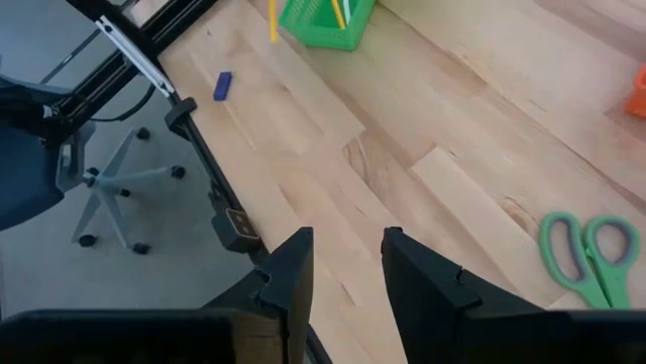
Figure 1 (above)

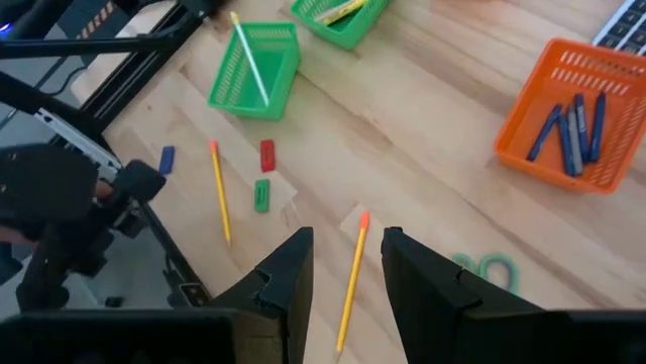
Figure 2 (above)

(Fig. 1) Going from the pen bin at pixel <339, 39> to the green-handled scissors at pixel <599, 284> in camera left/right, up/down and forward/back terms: 224 mm right, 284 mm down and 150 mm back.
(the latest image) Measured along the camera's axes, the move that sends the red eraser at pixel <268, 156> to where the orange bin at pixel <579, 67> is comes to 379 mm right, 93 mm up and 128 mm back.
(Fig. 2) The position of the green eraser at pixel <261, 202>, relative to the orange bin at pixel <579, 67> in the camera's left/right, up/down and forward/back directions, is 386 mm left, 161 mm down and 108 mm forward.
